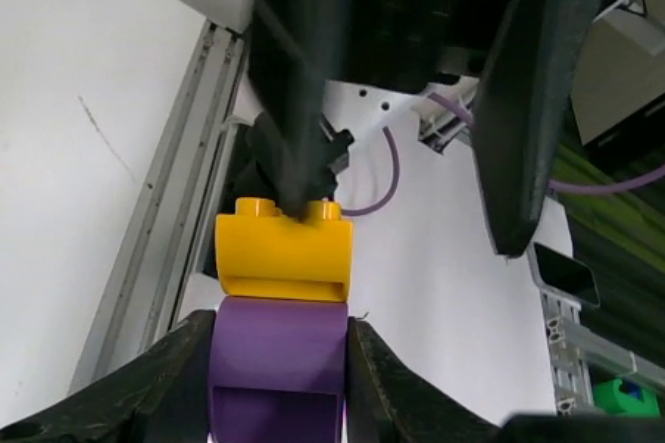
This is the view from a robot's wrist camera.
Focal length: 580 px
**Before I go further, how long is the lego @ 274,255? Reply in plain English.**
3.1 centimeters, roughly.

